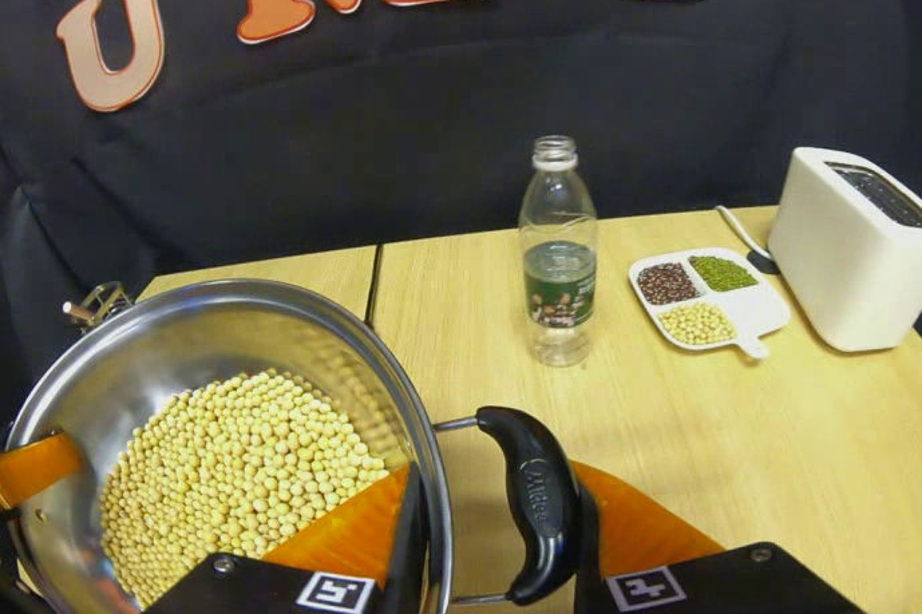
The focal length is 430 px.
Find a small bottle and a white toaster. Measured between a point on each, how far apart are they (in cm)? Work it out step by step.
Small bottle: pixel (556, 218), depth ≈ 28.7 cm
White toaster: pixel (841, 187), depth ≈ 29.3 cm
Gap in the image plane ≈ 29.4 cm
Depth gap = 29.3 − 28.7 = 0.6 cm
Distance = √(gap in the image plane² + depth gap²) = √(29.4² + 0.6²) = 29.4 cm
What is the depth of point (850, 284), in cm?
28.3
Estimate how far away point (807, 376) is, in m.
0.308
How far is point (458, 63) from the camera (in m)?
0.501
